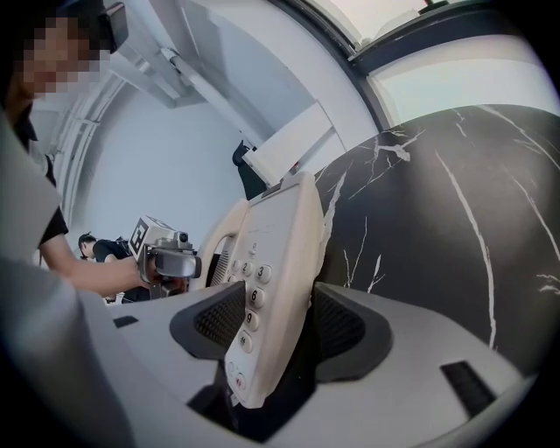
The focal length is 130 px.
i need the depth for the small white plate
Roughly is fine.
I don't see the small white plate anywhere in the frame.
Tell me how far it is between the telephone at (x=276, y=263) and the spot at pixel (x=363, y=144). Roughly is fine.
29 centimeters
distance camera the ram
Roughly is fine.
I can't spot any ram.
